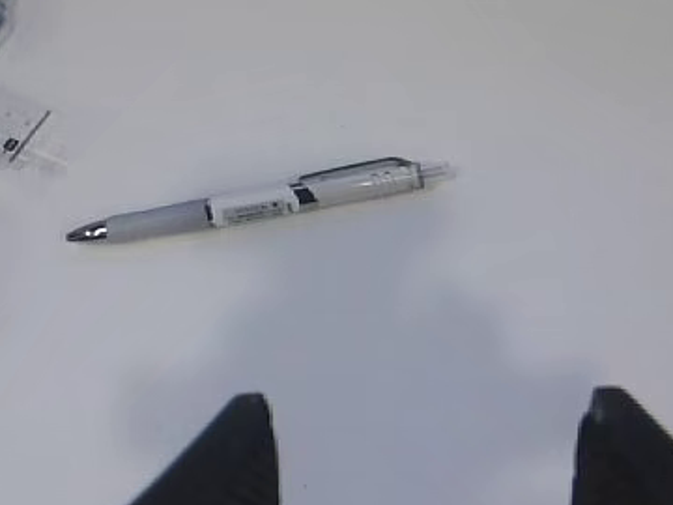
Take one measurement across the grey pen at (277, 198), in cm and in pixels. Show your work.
Physical span ≈ 15.0 cm
Edge pixels: (68, 240), (447, 165)
Span in the image = √((447 - 68)² + (240 - 165)²) = 386 px
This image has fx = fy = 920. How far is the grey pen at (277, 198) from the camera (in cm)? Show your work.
Depth = focal length × physical span / span in the image = 920 × 15.0 / 386 = 35.8 cm
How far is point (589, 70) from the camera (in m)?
0.388
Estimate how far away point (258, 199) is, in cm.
35.7
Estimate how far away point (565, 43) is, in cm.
39.3
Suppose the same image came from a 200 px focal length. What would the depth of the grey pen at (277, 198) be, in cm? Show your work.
Depth = focal length × physical span / span in the image = 200 × 15.0 / 386 = 7.8 cm
